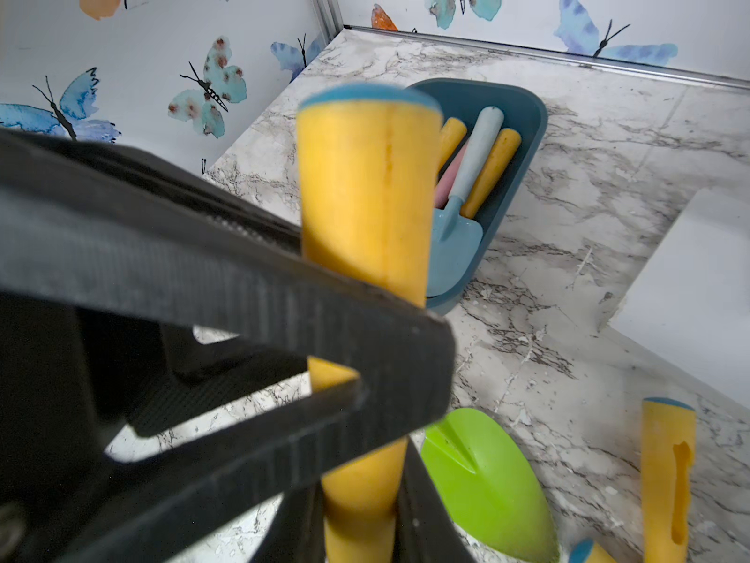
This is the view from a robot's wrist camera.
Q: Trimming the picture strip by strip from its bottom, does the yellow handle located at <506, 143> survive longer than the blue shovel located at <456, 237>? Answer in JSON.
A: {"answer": "yes"}
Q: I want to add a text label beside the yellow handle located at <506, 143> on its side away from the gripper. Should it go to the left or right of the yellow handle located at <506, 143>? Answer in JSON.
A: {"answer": "right"}
